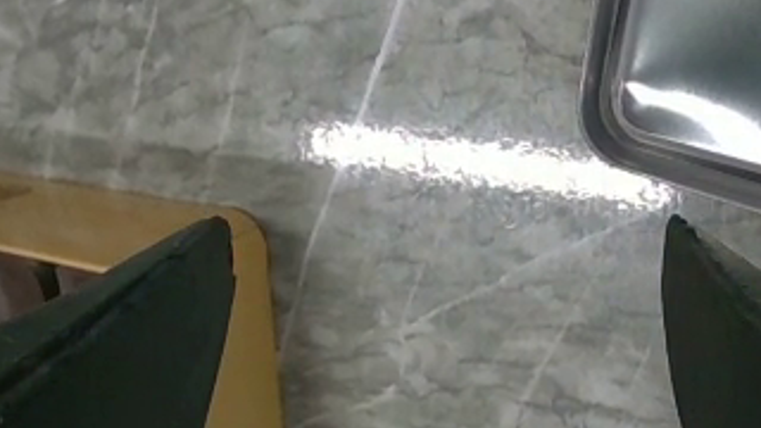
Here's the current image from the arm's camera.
claw tip to the gold tin at <8, 231> distance:
0.17 m
